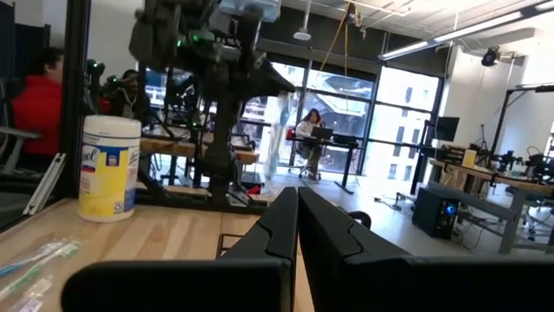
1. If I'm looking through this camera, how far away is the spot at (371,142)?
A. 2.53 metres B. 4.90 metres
B
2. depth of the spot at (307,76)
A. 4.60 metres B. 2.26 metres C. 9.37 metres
A
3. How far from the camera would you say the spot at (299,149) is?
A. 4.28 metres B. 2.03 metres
A
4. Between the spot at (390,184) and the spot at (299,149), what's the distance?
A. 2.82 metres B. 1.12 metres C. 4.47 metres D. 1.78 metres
D
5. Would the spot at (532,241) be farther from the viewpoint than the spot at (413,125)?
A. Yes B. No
B
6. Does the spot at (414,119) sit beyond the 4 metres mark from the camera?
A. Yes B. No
A
